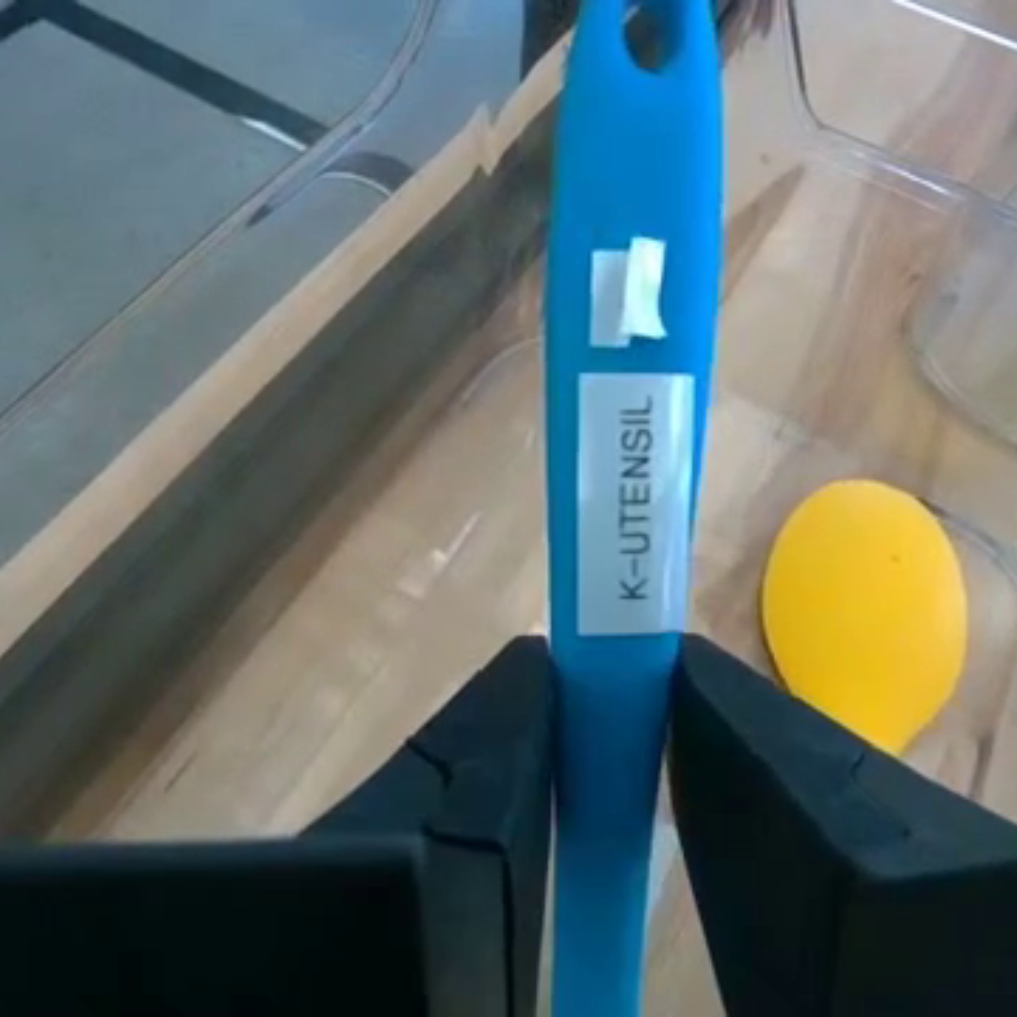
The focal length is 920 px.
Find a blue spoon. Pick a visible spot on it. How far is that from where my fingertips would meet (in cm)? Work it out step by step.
Where the fingertips would meet: at (616, 677), depth ≈ 11.0 cm
Blue spoon: at (617, 425), depth ≈ 8.2 cm
Forward = object depth − fingertip depth = 8.2 − 11.0 = -2.8 cm
Right of the fingertips ≈ -0.2 cm
Down from the fingertips ≈ -2.7 cm
Distance = √(forward² + right² + down²) = √((-2.8)² + (-0.2)² + (-2.7)²) = 3.9 cm
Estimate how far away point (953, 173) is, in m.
0.271
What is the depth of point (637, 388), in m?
0.081
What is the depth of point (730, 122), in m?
0.271
